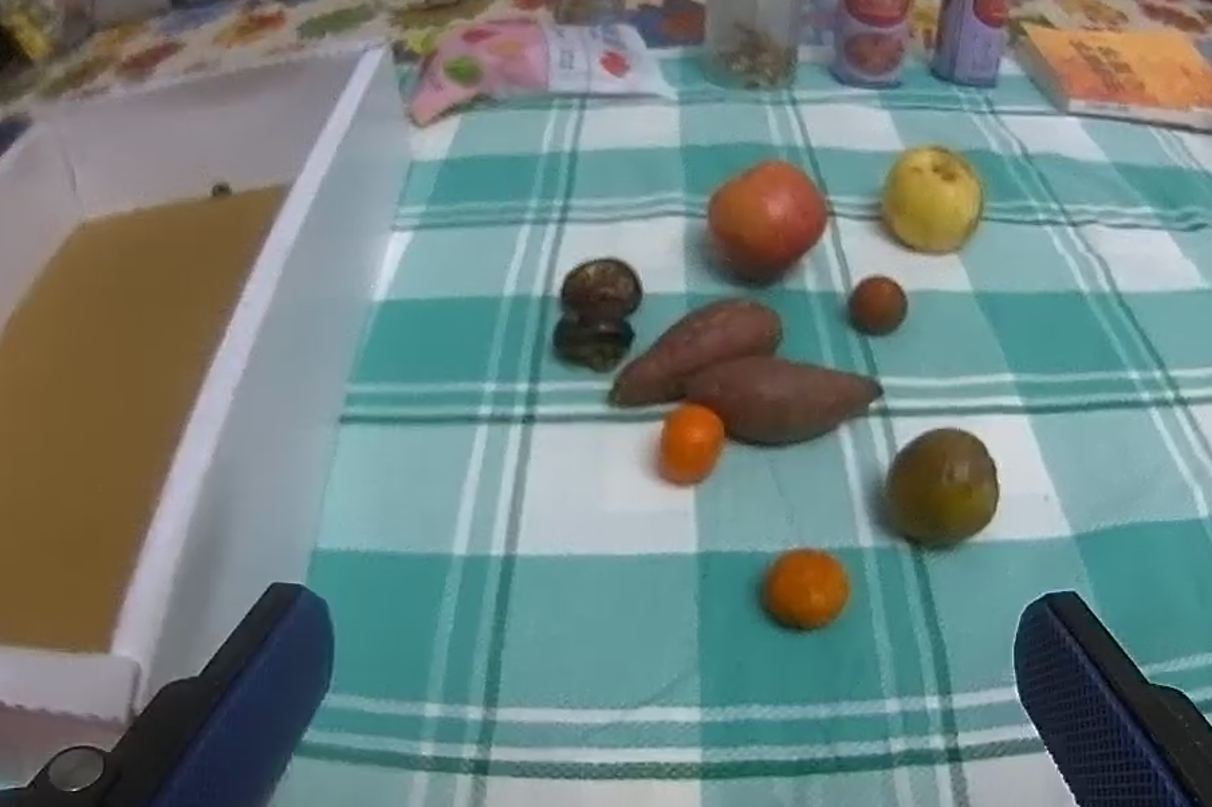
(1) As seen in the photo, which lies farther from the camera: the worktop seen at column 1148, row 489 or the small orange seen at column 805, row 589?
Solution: the worktop
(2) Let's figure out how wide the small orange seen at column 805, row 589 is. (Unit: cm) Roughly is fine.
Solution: It's about 4 cm across.
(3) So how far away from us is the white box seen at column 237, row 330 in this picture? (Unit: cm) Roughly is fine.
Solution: Approximately 30 cm.
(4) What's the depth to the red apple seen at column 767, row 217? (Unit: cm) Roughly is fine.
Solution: That's 44 cm.
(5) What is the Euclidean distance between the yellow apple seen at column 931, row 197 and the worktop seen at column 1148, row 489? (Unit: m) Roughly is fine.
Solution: Around 0.21 m, point to point.
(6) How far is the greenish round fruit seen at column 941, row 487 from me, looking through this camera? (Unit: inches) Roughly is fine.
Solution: Roughly 12 in from the viewpoint.
